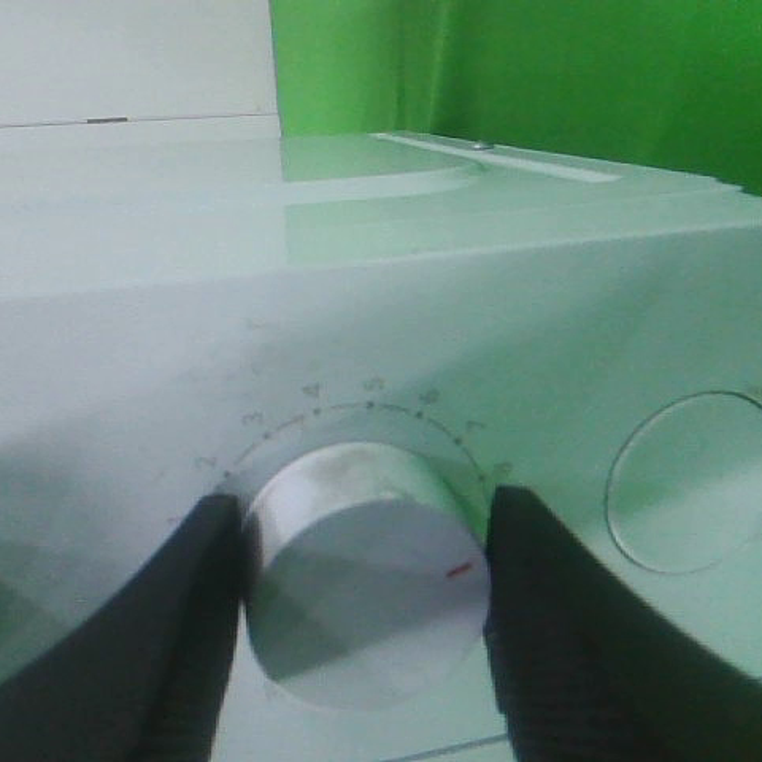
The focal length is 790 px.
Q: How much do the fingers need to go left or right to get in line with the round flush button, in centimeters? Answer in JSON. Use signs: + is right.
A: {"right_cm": 5.8}
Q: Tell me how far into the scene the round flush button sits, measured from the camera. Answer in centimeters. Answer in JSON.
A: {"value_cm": 13.4}
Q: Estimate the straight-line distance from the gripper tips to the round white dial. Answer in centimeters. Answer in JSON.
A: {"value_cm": 1.1}
